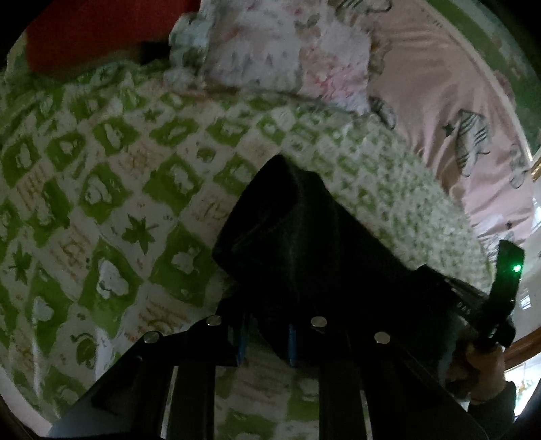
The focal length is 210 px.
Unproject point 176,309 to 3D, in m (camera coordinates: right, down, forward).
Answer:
(-0.056, 0.051, 0.113)

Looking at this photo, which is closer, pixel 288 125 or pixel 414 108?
pixel 288 125

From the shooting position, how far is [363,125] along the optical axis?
37.9cm

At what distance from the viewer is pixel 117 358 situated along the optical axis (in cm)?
7.8

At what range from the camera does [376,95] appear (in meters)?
0.397

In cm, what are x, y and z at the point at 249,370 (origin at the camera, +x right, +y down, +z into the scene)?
(-1.1, 9.5, 11.4)

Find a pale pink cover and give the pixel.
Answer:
(450, 112)

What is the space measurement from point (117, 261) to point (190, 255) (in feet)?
0.168

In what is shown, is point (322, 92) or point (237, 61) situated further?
point (322, 92)

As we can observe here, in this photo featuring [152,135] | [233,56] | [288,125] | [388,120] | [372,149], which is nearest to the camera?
[152,135]

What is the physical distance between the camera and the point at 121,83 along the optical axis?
0.531 feet

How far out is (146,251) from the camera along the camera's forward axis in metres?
0.118

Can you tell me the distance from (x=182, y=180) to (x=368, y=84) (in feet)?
1.676

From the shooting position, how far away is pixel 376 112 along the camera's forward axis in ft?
1.389

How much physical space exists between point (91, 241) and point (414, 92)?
64.3 centimetres

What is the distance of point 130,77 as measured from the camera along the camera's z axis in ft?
0.569

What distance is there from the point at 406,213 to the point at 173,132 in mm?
375

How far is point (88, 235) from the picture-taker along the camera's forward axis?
0.325 ft
